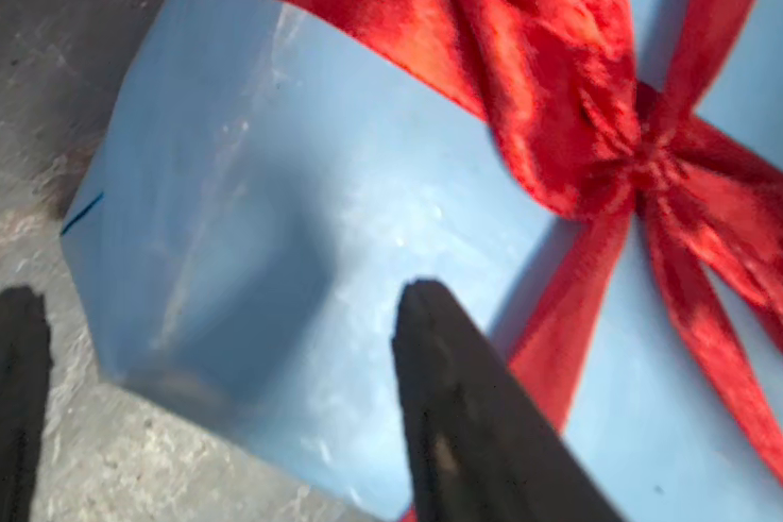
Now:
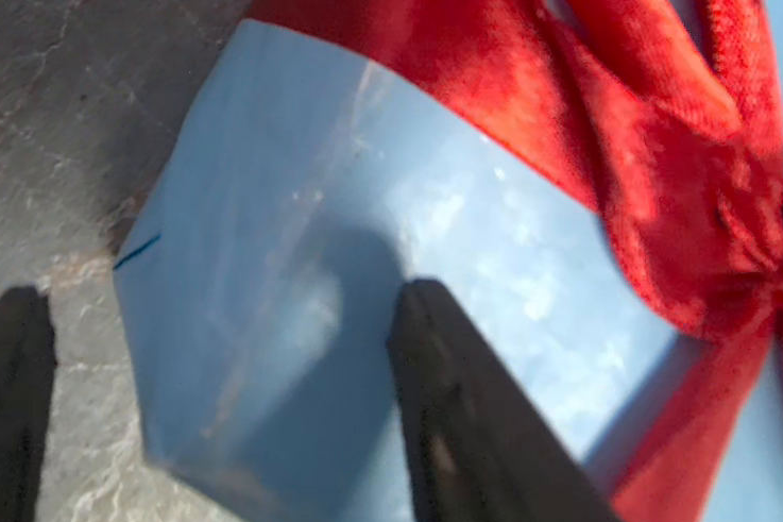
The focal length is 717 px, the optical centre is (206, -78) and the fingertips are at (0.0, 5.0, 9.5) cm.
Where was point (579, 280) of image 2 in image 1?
[476, 182]
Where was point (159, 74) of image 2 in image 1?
[88, 38]
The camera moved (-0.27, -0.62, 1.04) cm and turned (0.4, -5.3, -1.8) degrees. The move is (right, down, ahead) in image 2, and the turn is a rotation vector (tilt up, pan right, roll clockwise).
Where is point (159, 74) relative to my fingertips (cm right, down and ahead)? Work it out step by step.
In image 1: (88, 38)
Lens distortion: small
Corrected for the turn = (88, 38) rotated by (-0.4, 5.3, 1.8) degrees = (152, 39)
Parallax in y = 39 - 74 = -35 px
Pixels from centre = 39 - (-78) = 117 px
Depth = (focal length × move down - pixels from centre × move ahead) / parallax = (717 × (-0.62) - 117 × 1.04) / (-35) = (-444.54 - 121.68) / (-35) = -566.22 / (-35) = 16.2 cm
Right of the camera ≈ -1.0 cm
Down from the camera ≈ 3.2 cm
From the fingertips = (right, down, depth) - fingertips = (-1.0, 3.2, 16.2) - (0.0, 5.0, 9.5) = (-1.0, -1.8, 6.7) cm
Between the fingers? no
